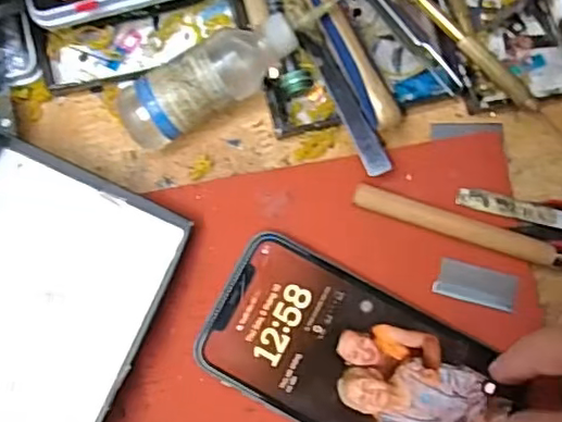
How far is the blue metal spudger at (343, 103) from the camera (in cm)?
32.6
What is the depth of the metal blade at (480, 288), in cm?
32.1
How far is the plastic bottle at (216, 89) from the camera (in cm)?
32.0
